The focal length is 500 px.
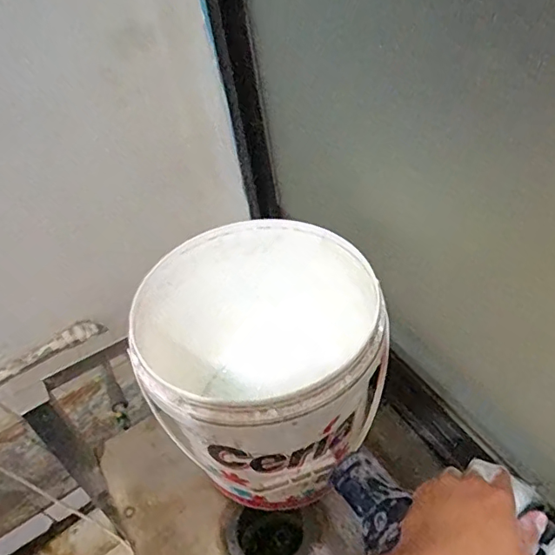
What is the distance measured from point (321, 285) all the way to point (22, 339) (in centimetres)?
67.6

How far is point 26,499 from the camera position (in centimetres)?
129.0

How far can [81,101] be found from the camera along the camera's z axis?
2.904 feet

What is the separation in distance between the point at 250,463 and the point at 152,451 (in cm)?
26.8

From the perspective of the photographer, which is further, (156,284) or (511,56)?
(511,56)

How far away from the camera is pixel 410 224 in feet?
3.235

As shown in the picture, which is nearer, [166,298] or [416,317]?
[166,298]

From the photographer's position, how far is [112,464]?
791mm

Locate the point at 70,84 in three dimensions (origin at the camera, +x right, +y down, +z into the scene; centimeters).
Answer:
(-34.6, -32.3, 84.4)

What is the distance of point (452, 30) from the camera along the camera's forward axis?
0.829m

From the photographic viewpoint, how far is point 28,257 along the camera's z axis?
1.060 m

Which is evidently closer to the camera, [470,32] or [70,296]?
[470,32]

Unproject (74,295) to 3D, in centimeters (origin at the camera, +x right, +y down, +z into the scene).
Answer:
(-45.7, 4.0, 113.3)

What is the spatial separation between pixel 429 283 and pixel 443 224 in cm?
12.1

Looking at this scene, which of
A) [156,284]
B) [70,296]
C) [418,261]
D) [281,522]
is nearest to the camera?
[156,284]

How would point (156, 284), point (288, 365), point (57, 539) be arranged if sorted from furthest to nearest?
point (57, 539) > point (288, 365) > point (156, 284)

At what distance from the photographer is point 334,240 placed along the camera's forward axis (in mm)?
686

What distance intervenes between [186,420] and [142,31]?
27.66 inches

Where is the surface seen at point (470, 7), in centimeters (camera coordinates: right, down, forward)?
(30.7, -43.0, 80.2)

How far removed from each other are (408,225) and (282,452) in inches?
22.09

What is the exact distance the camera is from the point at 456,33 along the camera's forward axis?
2.728ft

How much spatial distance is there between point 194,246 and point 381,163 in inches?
16.71

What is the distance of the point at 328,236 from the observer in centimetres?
68.5
